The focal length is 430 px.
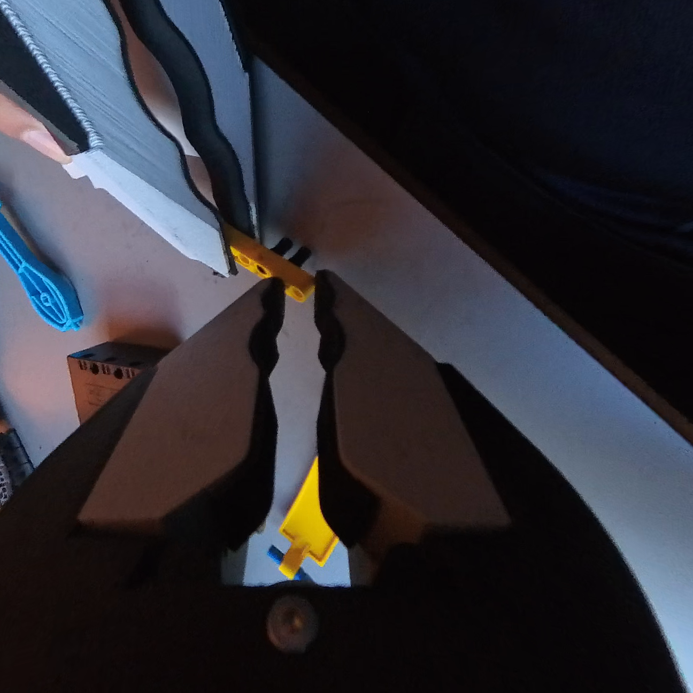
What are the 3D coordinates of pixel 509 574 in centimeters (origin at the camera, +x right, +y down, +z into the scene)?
(2.1, 3.0, 6.3)

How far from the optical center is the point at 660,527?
14.3cm

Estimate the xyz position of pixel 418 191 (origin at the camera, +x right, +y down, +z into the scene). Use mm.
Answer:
(24, -55, 151)

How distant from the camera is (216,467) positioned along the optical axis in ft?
0.233

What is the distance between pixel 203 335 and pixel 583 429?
117 millimetres

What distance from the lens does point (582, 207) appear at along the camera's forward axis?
176 millimetres

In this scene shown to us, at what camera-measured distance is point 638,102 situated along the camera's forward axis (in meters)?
0.120

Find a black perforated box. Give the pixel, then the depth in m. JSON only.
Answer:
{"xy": [106, 370], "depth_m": 0.184}

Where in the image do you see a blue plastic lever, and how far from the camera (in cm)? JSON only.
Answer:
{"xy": [28, 264], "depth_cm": 20.6}

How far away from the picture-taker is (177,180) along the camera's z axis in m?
0.123

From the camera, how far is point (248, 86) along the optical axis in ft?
0.449

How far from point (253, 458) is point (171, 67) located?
126mm

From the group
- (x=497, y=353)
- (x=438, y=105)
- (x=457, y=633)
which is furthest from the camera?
(x=438, y=105)

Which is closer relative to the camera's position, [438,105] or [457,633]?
[457,633]

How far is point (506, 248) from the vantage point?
0.199 meters

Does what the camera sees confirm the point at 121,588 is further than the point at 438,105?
No

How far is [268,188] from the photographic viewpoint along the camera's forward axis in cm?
15.6

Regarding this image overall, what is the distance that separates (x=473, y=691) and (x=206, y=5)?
0.540 ft

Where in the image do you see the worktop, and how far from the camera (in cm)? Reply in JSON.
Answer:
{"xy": [478, 364], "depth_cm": 14.8}

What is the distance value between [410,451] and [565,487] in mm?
24
